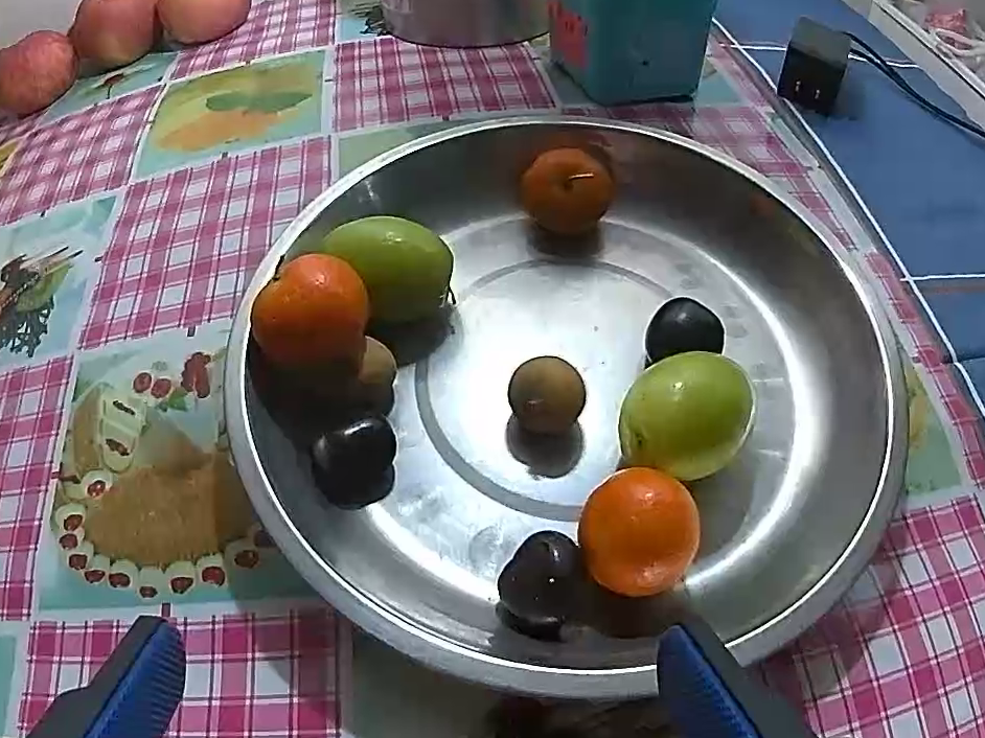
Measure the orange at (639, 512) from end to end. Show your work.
True size ~ 3.6 cm
Edge pixels: (639, 467), (639, 596)
Size in pixels = 596 - 467 = 129 px
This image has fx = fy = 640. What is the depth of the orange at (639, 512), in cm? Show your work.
Distance from the camera = focal length * true size / size in pixels = 640 * 3.6 / 129 = 17.9 cm
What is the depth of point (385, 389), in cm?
22.4
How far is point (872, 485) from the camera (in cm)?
16.0
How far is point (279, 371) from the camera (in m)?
0.214
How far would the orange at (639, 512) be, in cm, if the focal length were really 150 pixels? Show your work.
Distance from the camera = focal length * true size / size in pixels = 150 * 3.6 / 129 = 4.2 cm
